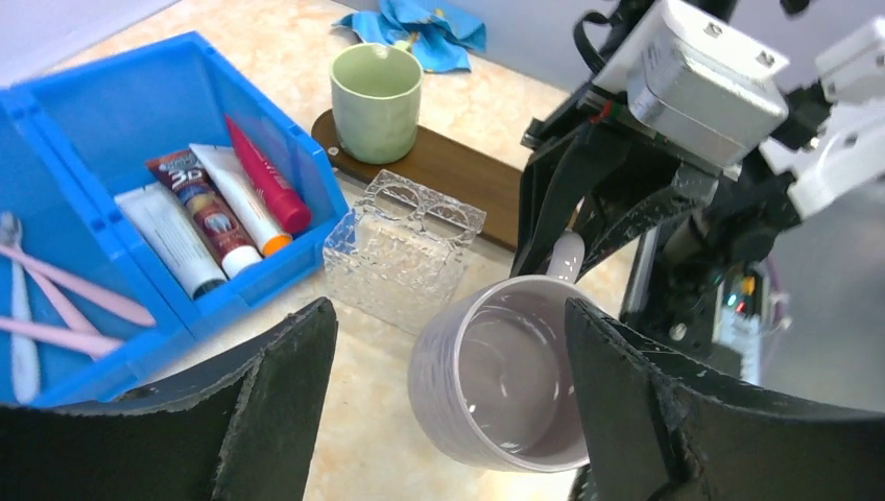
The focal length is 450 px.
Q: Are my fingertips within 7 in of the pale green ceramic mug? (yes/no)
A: no
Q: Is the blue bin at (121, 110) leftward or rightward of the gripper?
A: Left.
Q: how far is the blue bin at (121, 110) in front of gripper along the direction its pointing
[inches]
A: That'd be 10.9 in.
